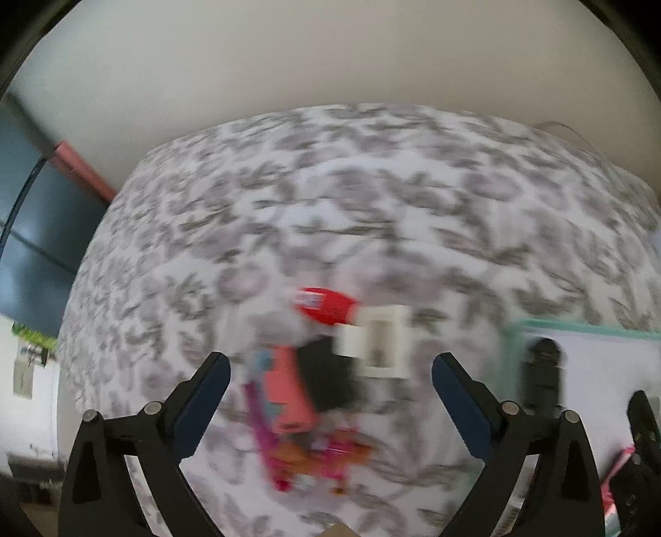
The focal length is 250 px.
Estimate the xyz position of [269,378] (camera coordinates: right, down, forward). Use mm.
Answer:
(-48, 75, 189)

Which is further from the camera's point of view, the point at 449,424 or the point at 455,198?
the point at 455,198

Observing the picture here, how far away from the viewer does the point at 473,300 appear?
18.4cm

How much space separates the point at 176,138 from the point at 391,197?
2.162 feet

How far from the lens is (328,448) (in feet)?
0.495

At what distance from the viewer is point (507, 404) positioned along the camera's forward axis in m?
0.065

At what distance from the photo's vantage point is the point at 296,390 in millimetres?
177

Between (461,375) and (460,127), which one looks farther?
(460,127)

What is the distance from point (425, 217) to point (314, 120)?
0.822 ft

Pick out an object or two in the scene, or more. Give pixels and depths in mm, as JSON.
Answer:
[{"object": "red tube", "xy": [331, 306], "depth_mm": 199}, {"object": "black block", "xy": [331, 376], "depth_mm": 163}, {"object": "blurry orange toy", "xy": [287, 392], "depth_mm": 179}, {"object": "flowery bedspread", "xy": [288, 198], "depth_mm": 281}]

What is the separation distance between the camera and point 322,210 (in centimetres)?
25.3

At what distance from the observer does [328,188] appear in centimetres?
26.7

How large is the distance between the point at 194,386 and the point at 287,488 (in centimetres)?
13.2

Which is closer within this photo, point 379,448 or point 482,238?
point 379,448

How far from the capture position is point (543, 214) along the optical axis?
18.6cm

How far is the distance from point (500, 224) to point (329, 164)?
204 millimetres

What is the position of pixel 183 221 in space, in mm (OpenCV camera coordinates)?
(-224, -96, 335)

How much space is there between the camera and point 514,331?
14.5 centimetres
